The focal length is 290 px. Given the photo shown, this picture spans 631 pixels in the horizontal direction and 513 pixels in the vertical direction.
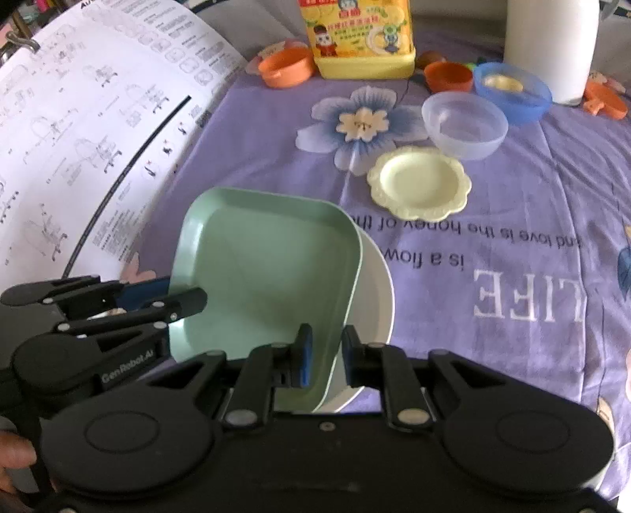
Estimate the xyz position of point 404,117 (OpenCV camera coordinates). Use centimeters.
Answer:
(9.5, -17.4, 31.7)

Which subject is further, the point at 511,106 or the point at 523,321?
the point at 511,106

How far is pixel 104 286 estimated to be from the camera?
0.525 feet

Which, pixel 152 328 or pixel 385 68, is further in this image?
pixel 385 68

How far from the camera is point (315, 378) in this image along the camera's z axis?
151 millimetres

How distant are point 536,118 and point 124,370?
0.434m

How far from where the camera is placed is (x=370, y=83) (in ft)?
1.205

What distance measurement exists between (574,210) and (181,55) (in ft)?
2.251

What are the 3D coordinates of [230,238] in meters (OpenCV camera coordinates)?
(-0.064, -0.015, 0.189)

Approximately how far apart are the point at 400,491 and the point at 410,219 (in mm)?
235

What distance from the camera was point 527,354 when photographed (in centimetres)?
17.6

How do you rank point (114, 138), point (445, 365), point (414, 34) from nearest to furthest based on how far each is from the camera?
point (445, 365) < point (114, 138) < point (414, 34)

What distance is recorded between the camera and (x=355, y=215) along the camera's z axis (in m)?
0.265

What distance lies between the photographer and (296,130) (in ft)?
1.142

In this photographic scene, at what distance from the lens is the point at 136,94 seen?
0.368 metres

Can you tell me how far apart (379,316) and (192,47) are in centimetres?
63.2

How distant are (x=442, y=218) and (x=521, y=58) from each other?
1.035 feet

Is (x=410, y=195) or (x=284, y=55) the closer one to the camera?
(x=410, y=195)

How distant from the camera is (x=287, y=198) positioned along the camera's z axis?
0.568 ft

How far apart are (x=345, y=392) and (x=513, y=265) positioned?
0.169 metres

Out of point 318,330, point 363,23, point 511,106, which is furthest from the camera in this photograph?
point 363,23

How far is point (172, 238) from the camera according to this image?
1.046 ft

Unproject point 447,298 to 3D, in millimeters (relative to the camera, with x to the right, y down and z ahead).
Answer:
(94, 29, 213)
